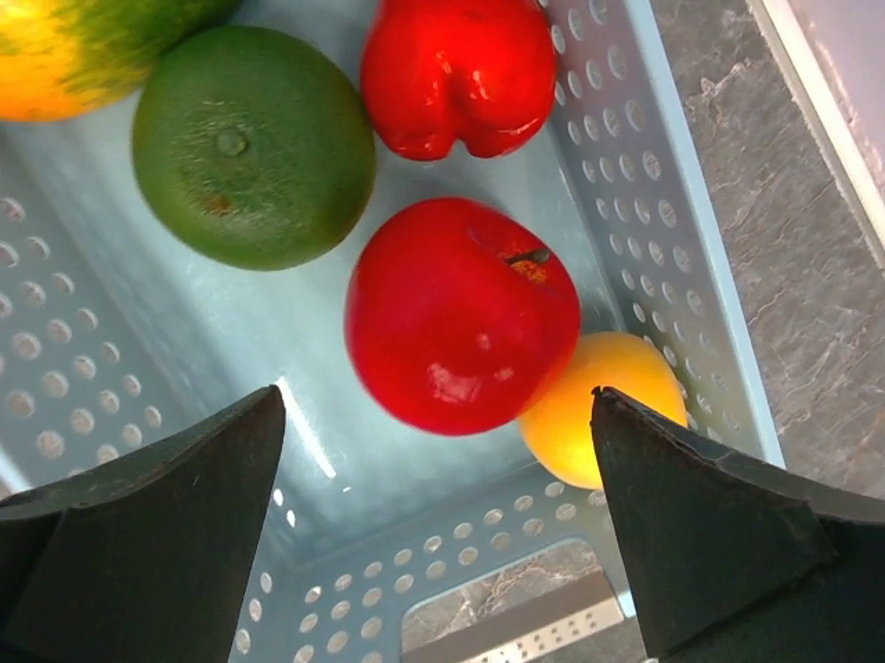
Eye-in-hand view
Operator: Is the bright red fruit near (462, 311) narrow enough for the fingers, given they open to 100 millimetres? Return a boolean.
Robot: True
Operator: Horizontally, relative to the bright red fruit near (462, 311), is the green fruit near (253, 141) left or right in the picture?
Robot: Left.
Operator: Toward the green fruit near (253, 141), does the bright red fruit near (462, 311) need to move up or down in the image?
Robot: Up.
